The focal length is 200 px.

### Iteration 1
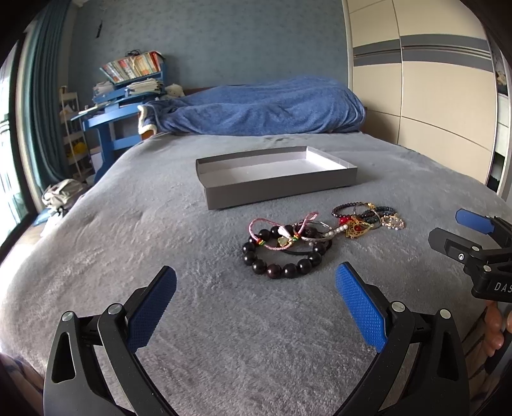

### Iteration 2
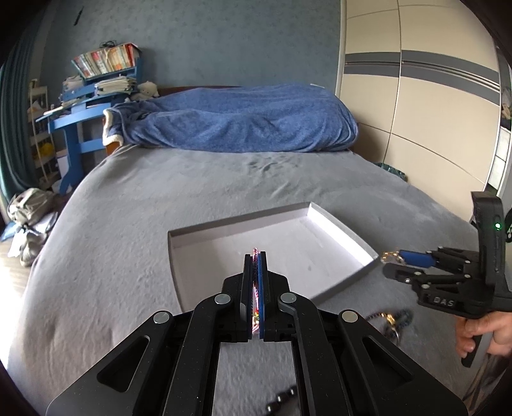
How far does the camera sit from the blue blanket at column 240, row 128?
89.7 centimetres

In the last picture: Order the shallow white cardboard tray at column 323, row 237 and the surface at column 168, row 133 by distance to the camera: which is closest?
the shallow white cardboard tray at column 323, row 237

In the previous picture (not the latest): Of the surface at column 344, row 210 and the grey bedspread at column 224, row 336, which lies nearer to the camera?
the grey bedspread at column 224, row 336

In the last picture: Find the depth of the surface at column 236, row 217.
34.1 centimetres

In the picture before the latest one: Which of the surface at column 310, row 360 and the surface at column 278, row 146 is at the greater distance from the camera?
the surface at column 278, row 146

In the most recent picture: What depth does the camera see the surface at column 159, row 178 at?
54.3 centimetres

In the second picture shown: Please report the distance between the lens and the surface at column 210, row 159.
74.7 centimetres

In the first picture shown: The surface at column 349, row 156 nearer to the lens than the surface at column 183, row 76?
yes

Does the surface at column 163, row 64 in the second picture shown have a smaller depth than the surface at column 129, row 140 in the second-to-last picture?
yes

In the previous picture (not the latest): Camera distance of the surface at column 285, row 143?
70.7 centimetres

